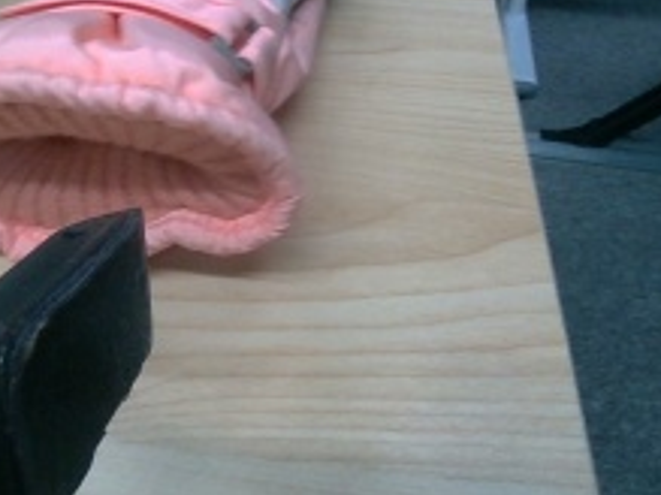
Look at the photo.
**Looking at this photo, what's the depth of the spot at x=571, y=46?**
155.0 centimeters

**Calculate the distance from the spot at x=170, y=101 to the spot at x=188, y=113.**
0.4 centimeters

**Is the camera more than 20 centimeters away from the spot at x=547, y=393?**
no

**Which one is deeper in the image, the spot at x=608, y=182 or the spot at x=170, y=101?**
the spot at x=608, y=182

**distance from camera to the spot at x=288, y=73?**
19.4 centimeters

